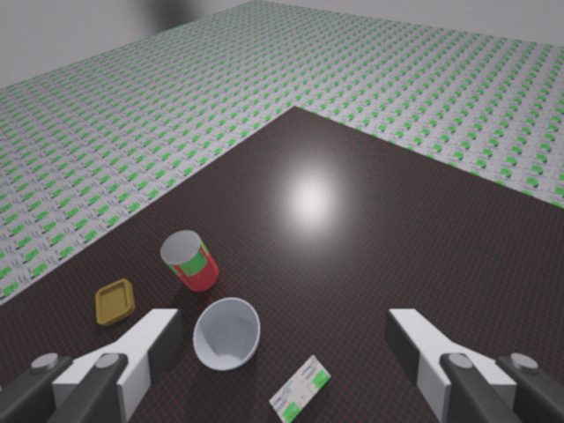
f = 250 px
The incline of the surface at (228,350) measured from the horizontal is 0 deg.
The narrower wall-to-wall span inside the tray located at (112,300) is 1.9 inches.
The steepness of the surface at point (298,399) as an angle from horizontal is 0 deg.
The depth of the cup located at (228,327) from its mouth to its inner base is 2.5 inches.
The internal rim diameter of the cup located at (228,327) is 3.8 inches.
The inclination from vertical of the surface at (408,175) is 90 deg.
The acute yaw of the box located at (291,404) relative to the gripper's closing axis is 41 deg.
